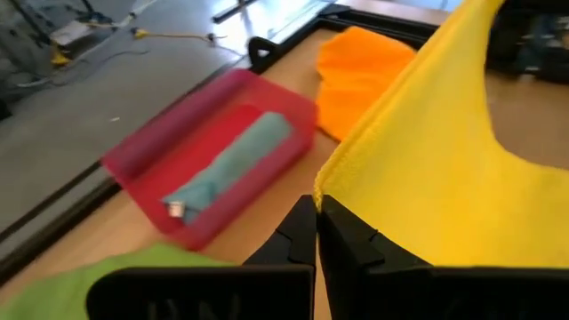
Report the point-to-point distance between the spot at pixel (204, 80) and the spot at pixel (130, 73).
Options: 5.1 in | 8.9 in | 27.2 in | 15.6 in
27.2 in
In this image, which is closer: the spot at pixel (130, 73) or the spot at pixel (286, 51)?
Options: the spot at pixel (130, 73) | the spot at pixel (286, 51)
the spot at pixel (286, 51)
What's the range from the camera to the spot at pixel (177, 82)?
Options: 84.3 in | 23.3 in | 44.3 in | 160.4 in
84.3 in
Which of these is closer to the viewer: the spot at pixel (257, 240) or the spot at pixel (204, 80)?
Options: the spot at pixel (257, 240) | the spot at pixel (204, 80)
the spot at pixel (257, 240)
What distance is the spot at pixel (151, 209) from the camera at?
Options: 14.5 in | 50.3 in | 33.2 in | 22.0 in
14.5 in
